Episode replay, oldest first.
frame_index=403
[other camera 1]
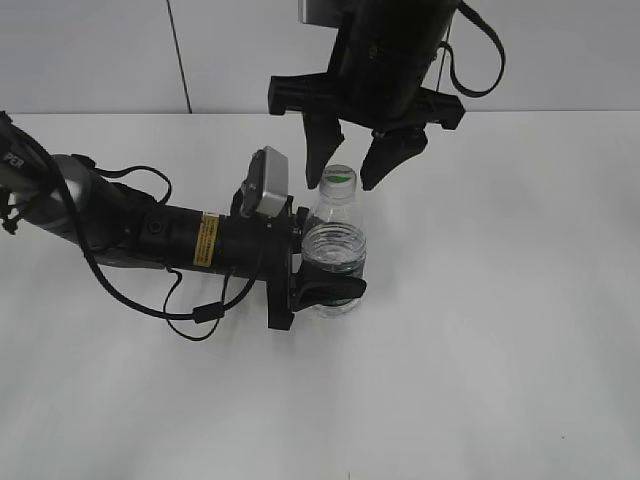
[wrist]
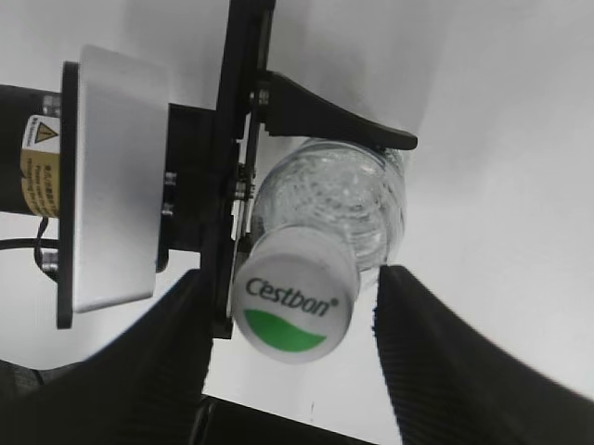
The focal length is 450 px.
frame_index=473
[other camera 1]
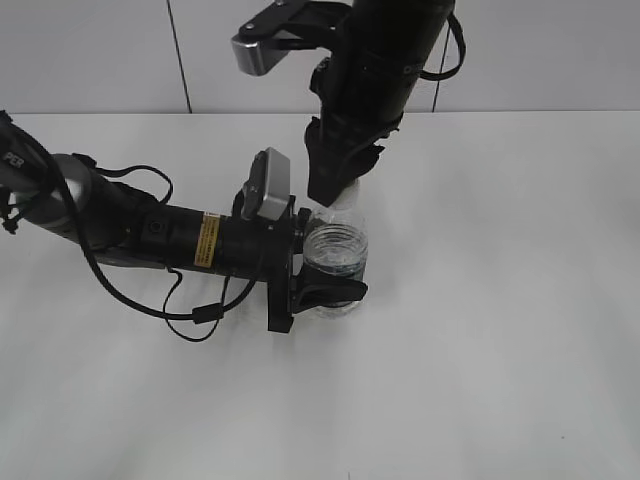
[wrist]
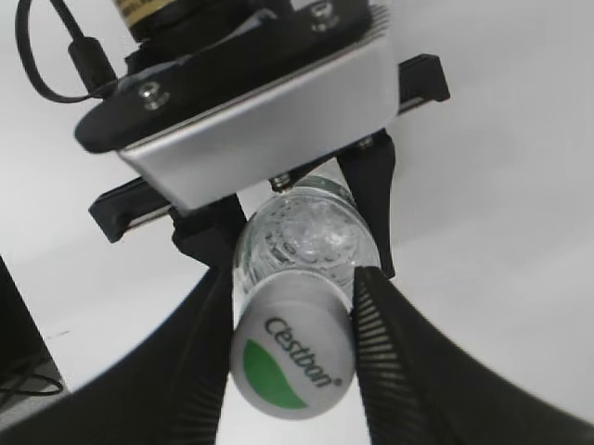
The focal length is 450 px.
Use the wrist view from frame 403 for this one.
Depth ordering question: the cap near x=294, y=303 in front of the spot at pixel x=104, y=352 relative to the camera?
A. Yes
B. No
B
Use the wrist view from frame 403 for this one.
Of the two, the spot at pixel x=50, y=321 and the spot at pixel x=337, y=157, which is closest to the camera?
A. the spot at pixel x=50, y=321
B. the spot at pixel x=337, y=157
B
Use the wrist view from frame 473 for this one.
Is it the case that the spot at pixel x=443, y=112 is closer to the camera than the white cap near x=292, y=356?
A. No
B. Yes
A
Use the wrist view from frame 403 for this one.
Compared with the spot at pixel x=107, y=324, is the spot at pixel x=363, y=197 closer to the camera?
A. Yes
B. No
A
